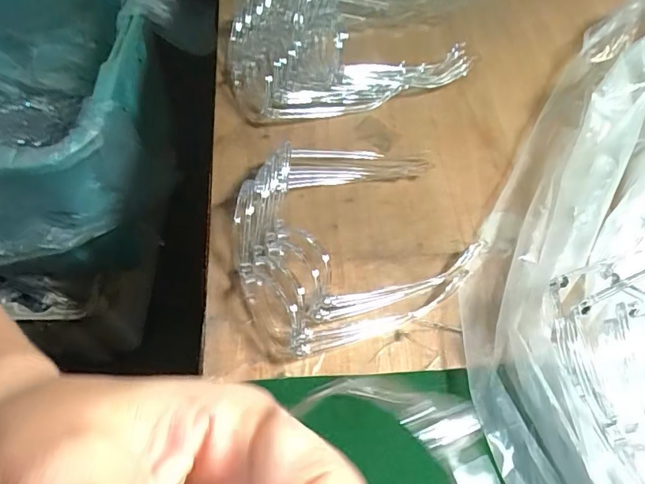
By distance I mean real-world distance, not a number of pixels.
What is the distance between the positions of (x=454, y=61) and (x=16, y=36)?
31.83 inches

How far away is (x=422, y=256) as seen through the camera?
0.371 metres

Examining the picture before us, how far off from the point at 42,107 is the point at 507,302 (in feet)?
3.023

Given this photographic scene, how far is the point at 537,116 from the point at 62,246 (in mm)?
608

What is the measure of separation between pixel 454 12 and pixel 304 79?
0.692 ft

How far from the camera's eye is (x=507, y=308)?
12.70 inches

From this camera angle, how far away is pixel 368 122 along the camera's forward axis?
44.1 centimetres

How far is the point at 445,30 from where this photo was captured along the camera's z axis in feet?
1.792

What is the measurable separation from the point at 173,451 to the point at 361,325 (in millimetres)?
224

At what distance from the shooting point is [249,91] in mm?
444

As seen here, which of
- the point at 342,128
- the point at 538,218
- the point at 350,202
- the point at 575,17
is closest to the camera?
the point at 538,218

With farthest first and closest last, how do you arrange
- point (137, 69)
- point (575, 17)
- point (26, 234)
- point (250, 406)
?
point (137, 69) > point (26, 234) > point (575, 17) > point (250, 406)

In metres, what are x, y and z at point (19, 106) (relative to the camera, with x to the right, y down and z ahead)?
(-0.566, -0.254, 0.923)

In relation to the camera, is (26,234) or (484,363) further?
(26,234)

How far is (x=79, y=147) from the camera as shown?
550 millimetres

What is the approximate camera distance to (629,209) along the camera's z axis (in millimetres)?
346

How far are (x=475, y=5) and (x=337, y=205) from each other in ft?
1.149

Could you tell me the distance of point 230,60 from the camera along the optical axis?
1.525ft

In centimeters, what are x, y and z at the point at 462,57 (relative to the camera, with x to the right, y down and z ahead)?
(13.4, -17.6, 44.7)

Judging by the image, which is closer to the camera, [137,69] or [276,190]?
[276,190]

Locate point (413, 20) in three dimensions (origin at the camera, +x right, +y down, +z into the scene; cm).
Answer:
(9.9, -24.0, 51.3)

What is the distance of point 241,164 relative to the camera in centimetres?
40.6

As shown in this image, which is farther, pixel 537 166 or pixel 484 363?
pixel 537 166
